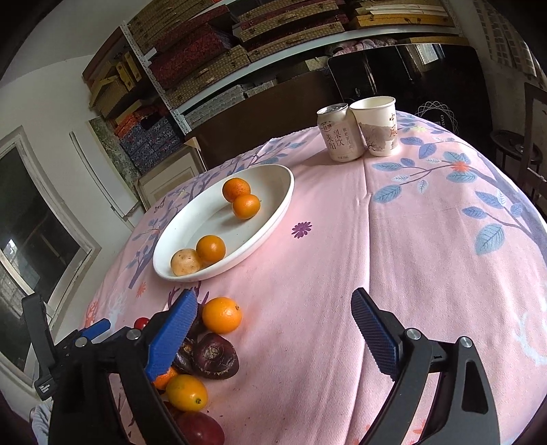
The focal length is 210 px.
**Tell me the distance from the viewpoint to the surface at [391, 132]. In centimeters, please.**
about 24.8 cm

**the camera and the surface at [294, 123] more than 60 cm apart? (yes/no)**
yes

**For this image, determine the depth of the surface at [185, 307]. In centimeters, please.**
about 9.7 cm

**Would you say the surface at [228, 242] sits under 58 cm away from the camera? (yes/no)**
yes

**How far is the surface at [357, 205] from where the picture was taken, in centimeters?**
about 23.4 cm

